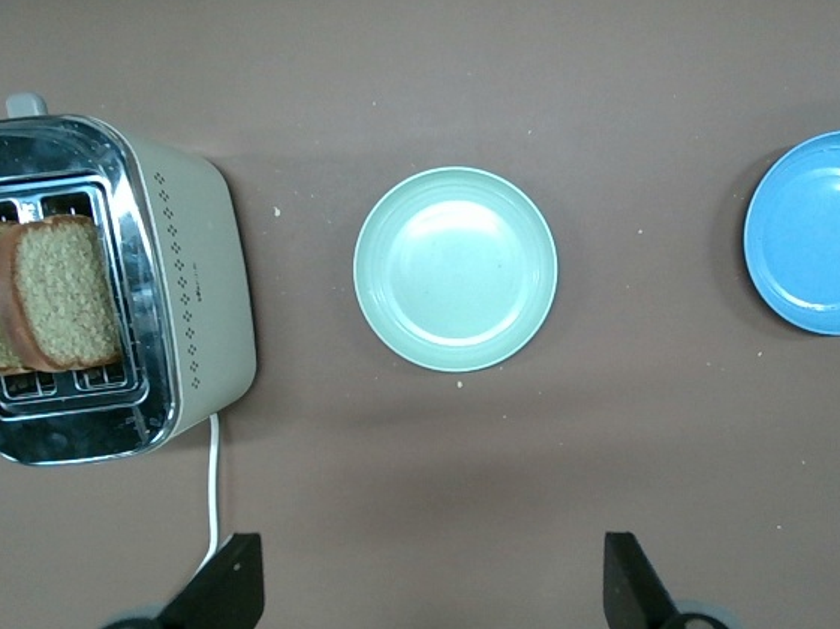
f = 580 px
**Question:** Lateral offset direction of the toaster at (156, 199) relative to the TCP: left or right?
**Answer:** left

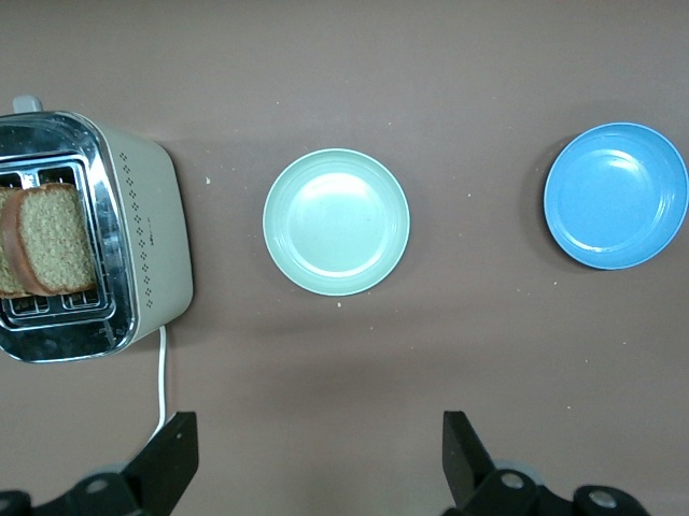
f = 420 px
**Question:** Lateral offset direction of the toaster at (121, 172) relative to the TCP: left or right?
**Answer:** left

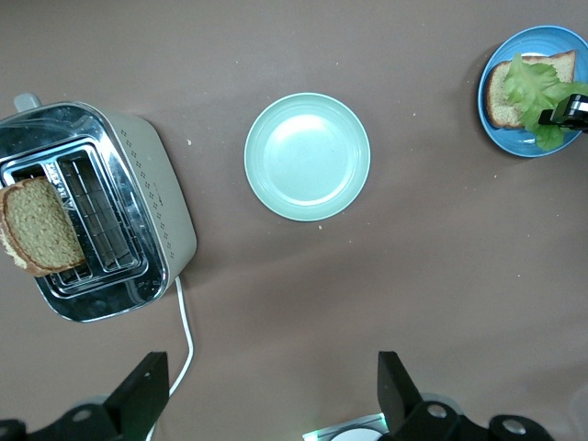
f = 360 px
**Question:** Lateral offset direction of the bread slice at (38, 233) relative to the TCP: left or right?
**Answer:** left

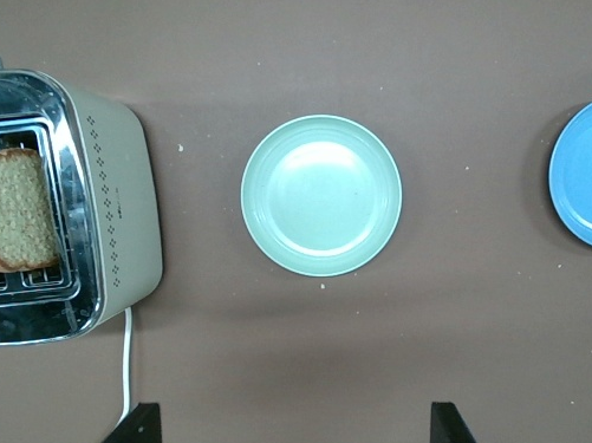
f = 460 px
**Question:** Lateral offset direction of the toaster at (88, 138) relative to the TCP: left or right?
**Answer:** left

